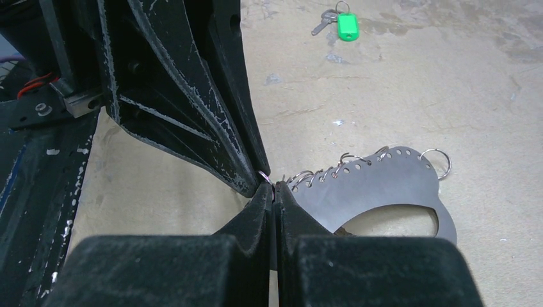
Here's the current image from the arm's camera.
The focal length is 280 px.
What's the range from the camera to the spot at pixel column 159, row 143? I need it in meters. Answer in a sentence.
The spot at pixel column 159, row 143 appears at a camera distance of 0.147 m.
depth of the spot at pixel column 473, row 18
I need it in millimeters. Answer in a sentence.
The camera sees the spot at pixel column 473, row 18 at a depth of 300 mm.
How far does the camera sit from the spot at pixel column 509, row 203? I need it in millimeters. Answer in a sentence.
The z-distance from the camera to the spot at pixel column 509, row 203 is 186 mm.
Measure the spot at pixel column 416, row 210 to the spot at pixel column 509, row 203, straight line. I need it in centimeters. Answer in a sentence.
The distance from the spot at pixel column 416, row 210 to the spot at pixel column 509, row 203 is 6.2 cm.
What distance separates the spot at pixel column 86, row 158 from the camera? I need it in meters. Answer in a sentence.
From the lens, the spot at pixel column 86, row 158 is about 0.246 m away.
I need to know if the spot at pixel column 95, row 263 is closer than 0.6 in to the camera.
no
